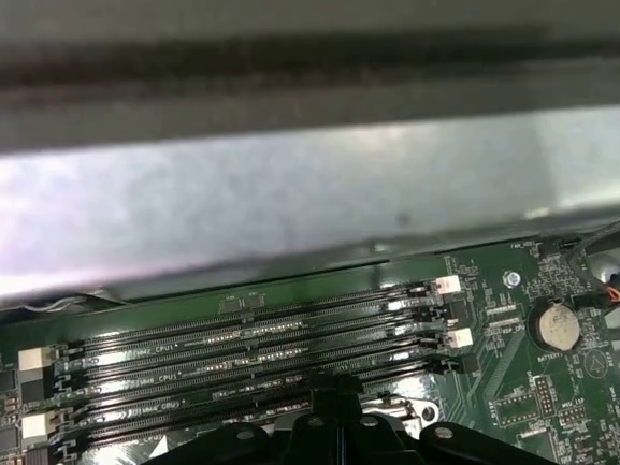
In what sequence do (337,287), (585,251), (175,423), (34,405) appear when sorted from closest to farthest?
(34,405), (175,423), (337,287), (585,251)

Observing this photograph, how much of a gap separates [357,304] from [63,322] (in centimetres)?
11.2

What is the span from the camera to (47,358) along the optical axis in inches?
5.43

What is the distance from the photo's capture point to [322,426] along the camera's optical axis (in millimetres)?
107

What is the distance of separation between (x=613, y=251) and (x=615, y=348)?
0.163ft

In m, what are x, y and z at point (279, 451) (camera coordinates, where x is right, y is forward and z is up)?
(-0.008, 0.106, -0.055)

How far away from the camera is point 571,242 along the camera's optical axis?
198 mm

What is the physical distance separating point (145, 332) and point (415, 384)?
0.109 m

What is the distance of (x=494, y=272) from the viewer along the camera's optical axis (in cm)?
19.2

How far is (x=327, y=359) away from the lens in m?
0.169

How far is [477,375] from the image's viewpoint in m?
0.182

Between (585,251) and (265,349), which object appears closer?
(265,349)

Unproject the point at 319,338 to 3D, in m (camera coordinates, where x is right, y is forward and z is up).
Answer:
(0.004, 0.170, -0.042)

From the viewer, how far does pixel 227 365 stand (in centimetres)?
16.2

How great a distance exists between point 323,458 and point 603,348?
16.9 cm

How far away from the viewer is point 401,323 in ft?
0.580

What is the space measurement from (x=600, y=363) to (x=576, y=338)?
0.022 meters

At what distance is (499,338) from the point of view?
187 mm

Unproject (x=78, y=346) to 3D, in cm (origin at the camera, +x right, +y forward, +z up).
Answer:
(-8.3, 15.2, -4.1)

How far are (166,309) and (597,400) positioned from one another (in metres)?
0.192

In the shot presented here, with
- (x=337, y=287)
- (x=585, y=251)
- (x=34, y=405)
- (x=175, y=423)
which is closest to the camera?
(x=34, y=405)

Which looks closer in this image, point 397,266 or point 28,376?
point 28,376
